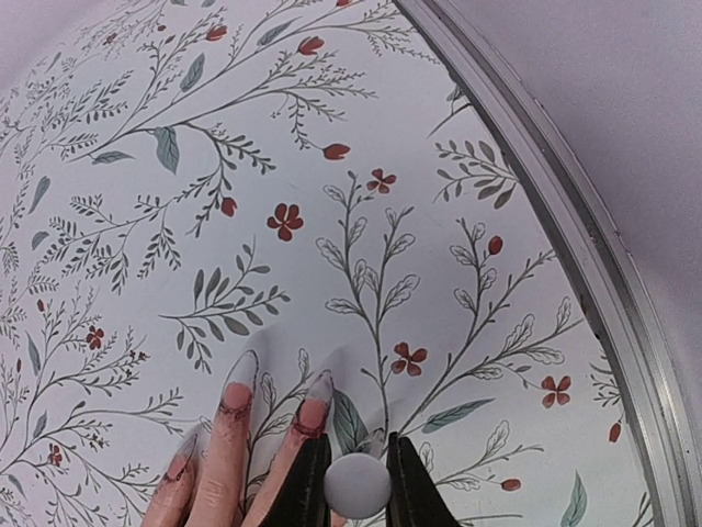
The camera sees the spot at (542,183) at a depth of 6.3 in.
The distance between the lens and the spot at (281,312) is 6.1 in.
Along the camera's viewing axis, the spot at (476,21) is 8.0 in out.
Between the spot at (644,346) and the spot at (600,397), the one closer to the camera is the spot at (600,397).
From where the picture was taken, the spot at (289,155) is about 6.7 in away.
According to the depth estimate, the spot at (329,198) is 6.4 in from the camera.
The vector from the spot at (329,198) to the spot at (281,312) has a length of 2.1 in.
